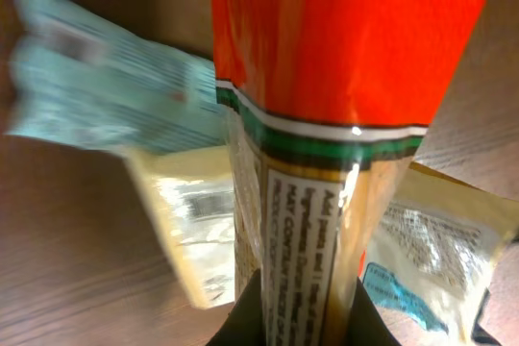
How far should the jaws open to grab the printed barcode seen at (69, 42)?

15 mm

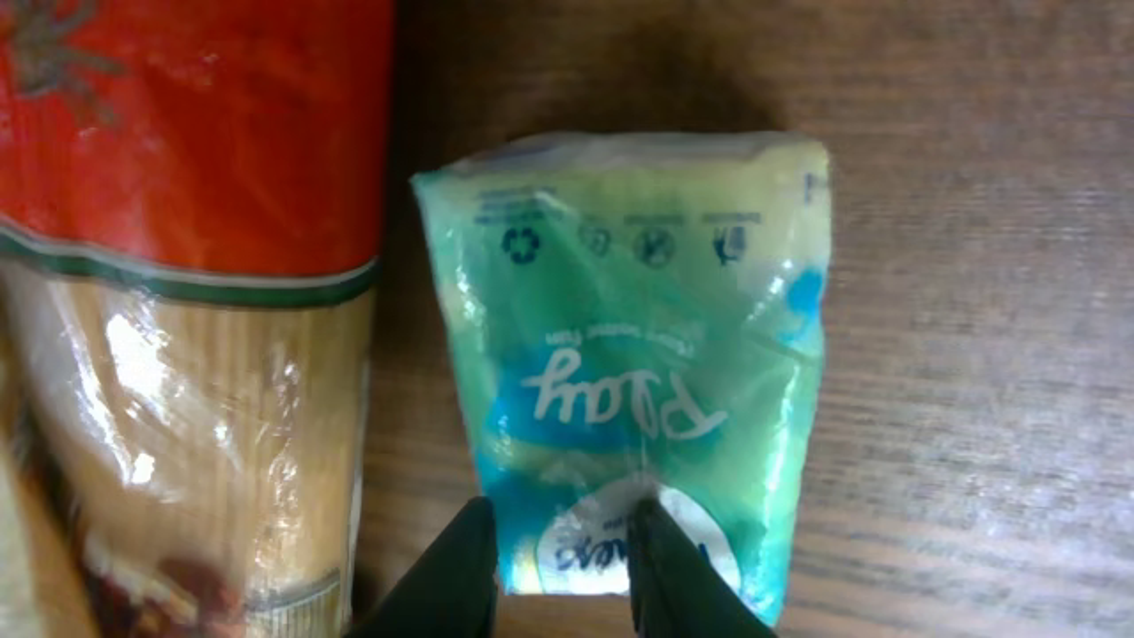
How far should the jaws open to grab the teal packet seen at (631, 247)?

50 mm

